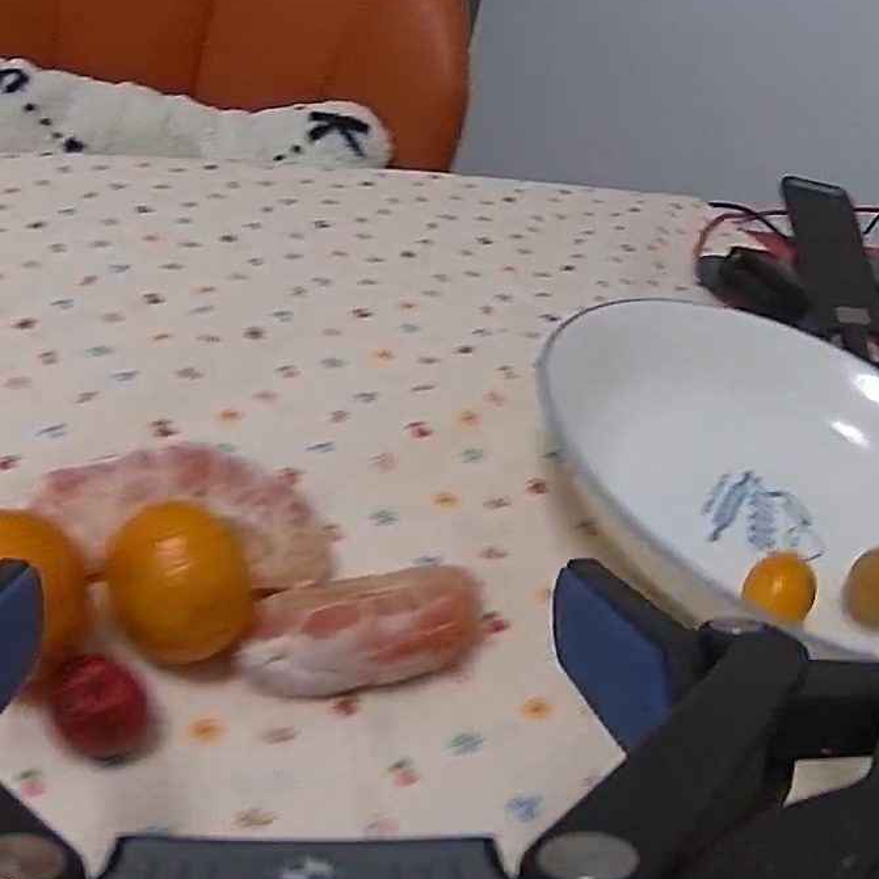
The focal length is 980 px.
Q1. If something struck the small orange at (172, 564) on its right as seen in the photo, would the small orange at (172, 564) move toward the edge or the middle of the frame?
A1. the edge

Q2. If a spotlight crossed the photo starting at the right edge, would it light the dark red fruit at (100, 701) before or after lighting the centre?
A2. after

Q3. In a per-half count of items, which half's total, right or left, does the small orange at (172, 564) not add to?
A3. right

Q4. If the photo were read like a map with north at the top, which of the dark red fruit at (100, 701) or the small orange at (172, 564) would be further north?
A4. the small orange

